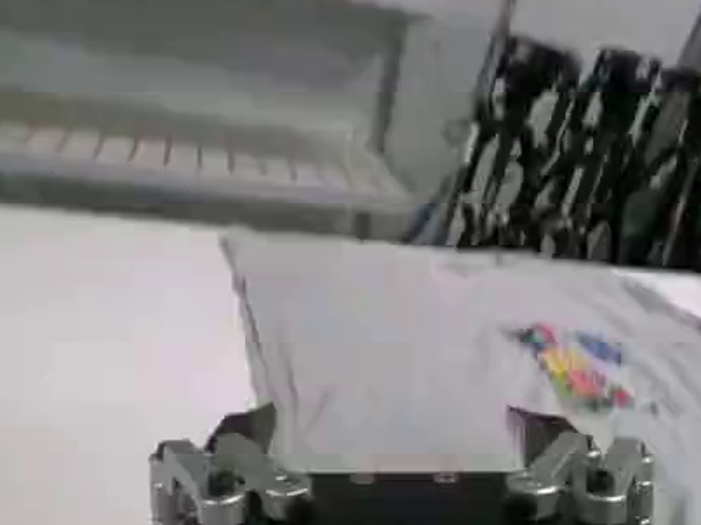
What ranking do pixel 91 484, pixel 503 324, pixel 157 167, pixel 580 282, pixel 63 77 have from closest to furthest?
pixel 91 484 < pixel 503 324 < pixel 580 282 < pixel 157 167 < pixel 63 77

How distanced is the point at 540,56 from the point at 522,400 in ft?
2.978

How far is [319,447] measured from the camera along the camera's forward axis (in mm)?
391

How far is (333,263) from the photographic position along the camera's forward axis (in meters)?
0.655

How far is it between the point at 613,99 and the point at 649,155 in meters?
0.319

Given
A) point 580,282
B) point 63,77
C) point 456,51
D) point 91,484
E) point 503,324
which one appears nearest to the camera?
point 91,484

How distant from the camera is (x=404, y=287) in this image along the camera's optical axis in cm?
64.0

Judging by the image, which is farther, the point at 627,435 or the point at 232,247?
the point at 232,247

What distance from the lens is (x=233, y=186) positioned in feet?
3.390

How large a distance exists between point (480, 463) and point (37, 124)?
3.316ft

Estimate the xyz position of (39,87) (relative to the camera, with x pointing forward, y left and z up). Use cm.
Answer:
(121.9, 65.4, 36.7)

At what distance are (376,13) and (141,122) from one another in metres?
0.575

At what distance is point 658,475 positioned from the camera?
1.425ft

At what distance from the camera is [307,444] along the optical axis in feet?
1.287

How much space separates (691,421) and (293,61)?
3.622 ft

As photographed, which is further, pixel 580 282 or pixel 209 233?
pixel 580 282

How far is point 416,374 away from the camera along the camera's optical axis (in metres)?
0.496

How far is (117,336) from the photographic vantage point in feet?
1.497

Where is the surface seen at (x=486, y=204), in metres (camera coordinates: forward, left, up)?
(1.295, -0.306, 0.130)

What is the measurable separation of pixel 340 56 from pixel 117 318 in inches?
40.35

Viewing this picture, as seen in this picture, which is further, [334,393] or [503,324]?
[503,324]

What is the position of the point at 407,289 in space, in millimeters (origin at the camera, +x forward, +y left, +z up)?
(636, -64, -30)

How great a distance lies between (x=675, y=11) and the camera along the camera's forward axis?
5.707 feet
